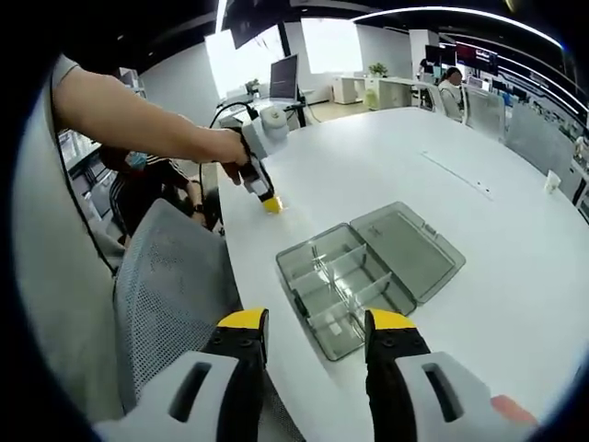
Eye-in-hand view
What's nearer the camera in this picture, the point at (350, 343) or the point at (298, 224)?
The point at (350, 343).
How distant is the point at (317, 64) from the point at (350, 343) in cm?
503 centimetres.
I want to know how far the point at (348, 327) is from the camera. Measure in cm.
22 centimetres.
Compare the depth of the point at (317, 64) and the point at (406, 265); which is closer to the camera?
The point at (406, 265).
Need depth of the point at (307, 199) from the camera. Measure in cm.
42 centimetres.
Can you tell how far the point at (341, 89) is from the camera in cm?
372 centimetres.
